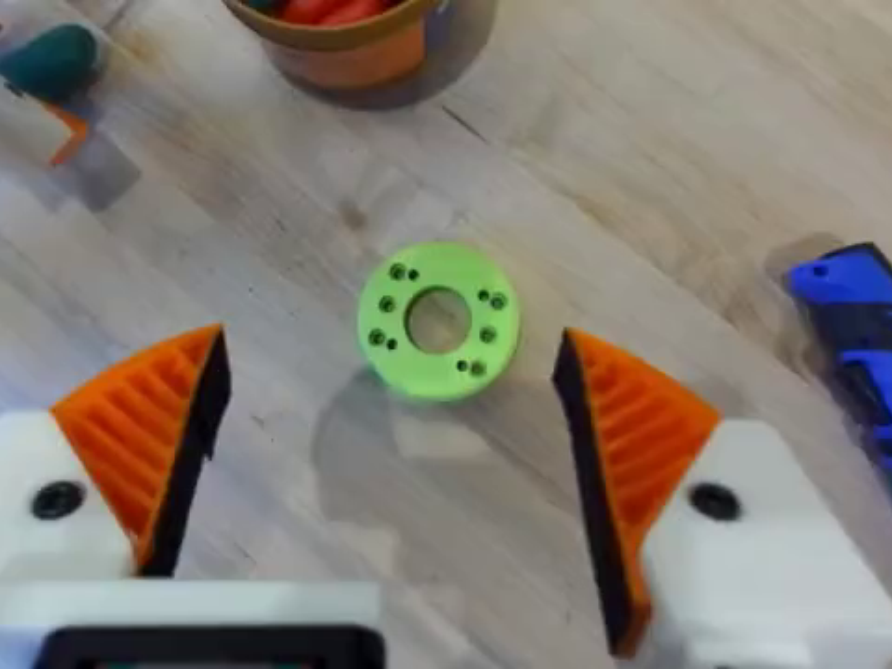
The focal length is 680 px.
Query: How wide is the flat green disc at (439,320) from the gripper's point of view? Round it. Reply in plain English.
Result: 9 centimeters or so.
Query: Report the point-to-point distance between the screwdriver at (887,372) and the flat green disc at (439,320). Round it. Reply in plain English.
Result: Looks like 22 centimeters.
Query: What depth does the camera see the screwdriver at (887,372) at? Round it. Reply in plain English.
Result: It's 33 centimeters away.
Query: I want to know how far the flat green disc at (439,320) is from the camera. Round it. Reply in plain English.
Result: That's 39 centimeters.
